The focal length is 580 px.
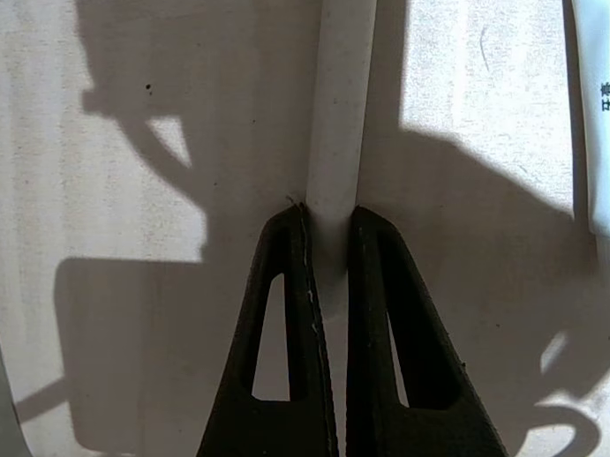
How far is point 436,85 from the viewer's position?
129 millimetres

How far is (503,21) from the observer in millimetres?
126

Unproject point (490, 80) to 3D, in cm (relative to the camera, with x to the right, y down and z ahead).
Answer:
(4.0, -3.2, 12.9)

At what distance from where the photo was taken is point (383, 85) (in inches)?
5.12

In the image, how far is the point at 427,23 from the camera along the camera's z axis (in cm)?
12.6

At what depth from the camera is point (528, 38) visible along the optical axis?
127 mm

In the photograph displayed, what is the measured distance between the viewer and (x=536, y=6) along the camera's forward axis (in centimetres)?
12.4

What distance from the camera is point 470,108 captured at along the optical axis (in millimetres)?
130

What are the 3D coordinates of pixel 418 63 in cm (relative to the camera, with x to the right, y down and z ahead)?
(2.5, -3.6, 12.8)

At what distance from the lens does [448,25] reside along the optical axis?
0.13 meters

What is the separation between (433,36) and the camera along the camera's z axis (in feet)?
0.42
